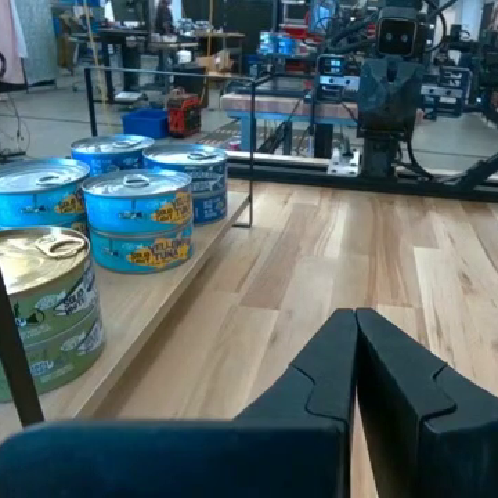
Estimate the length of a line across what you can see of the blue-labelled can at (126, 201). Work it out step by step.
True span ≈ 7.7 cm
Endpoints: (87, 204), (190, 198)
Apparent span = √((190 - 87)² + (204 - 198)²) = 103 px
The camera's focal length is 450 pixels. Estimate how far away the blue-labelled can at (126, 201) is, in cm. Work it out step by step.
Distance from the camera = focal length · true span / apparent span = 450 · 7.7 / 103 = 33.6 cm
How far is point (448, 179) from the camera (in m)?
0.759
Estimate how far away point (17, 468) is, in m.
0.035
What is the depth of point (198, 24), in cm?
365.4
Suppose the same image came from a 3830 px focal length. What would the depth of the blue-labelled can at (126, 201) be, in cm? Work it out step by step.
Distance from the camera = focal length · true span / apparent span = 3830 · 7.7 / 103 = 286.3 cm
